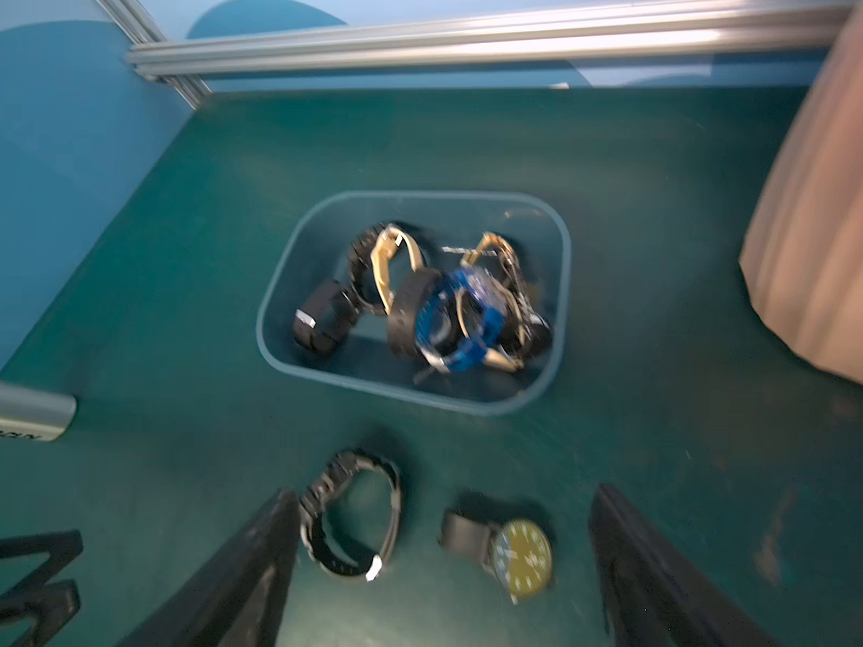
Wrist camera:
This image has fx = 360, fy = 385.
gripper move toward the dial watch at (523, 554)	0.057m right, then 0.148m down, then 0.082m forward
